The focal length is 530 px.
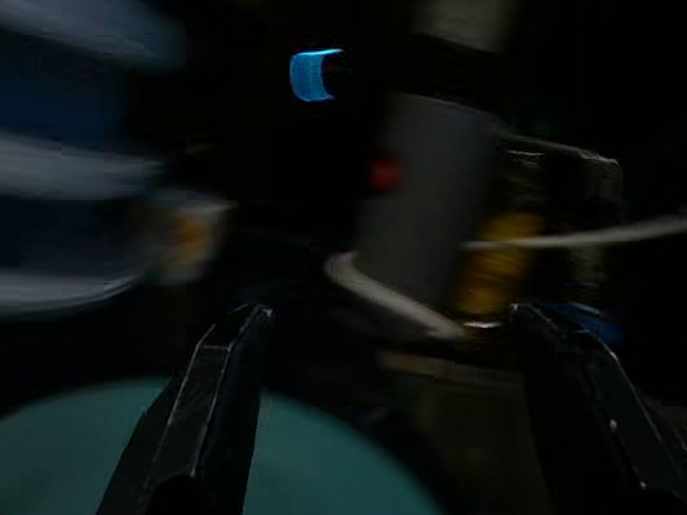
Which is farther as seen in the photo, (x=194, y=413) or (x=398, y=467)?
(x=398, y=467)

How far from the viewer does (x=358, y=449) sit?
292 mm

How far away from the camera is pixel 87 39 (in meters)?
0.359

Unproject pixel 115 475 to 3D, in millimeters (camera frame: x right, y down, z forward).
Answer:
(-29, 28, 67)

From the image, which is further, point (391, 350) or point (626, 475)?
point (391, 350)

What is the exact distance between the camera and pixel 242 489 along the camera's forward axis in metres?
0.081

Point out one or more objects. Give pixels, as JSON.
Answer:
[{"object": "grey cylindrical container", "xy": [422, 211]}]

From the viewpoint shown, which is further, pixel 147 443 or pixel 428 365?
pixel 428 365

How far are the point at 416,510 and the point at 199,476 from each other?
0.222m

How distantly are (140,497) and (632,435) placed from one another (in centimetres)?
6.2

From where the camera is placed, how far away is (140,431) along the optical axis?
0.071 metres

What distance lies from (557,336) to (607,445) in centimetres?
2.3

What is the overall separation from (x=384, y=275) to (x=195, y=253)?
0.188m

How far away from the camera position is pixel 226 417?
0.074 metres

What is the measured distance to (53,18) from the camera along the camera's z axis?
0.340 meters

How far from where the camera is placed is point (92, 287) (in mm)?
413

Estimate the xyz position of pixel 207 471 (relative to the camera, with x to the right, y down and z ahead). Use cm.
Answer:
(-1.7, 2.7, 6.7)

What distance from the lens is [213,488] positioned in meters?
0.069
